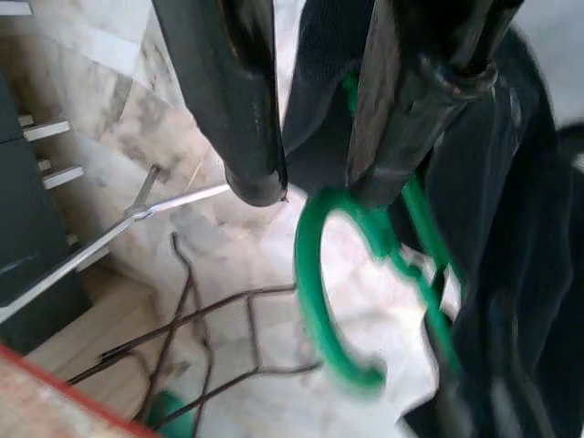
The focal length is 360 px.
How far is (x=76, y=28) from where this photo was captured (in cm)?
115.0

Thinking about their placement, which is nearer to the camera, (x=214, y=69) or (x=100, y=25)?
(x=214, y=69)

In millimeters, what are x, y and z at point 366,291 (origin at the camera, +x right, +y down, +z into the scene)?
(223, 198, 1092)

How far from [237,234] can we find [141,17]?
693 millimetres

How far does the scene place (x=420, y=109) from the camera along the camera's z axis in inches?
2.45

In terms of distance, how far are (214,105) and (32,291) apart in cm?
86.2

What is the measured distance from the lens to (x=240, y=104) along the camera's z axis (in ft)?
0.201

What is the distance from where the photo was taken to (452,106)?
6.1cm

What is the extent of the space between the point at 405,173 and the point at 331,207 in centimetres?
2.4

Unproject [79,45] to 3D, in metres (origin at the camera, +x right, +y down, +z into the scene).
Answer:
(-0.688, -0.585, 1.178)

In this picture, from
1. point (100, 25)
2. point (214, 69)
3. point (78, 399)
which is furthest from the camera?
point (100, 25)

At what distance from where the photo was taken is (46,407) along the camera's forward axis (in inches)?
23.59

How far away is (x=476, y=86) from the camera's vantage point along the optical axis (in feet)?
0.197

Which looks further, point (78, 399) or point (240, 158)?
point (78, 399)

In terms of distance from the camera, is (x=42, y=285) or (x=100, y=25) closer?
(x=42, y=285)

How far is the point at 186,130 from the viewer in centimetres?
113.3

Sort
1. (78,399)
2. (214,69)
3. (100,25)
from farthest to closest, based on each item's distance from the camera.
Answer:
(100,25), (78,399), (214,69)

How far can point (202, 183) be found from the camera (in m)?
1.203

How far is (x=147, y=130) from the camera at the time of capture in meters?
1.212

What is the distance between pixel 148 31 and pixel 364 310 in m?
1.037

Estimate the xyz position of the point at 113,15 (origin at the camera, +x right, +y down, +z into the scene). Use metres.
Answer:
(-0.520, -0.614, 1.059)
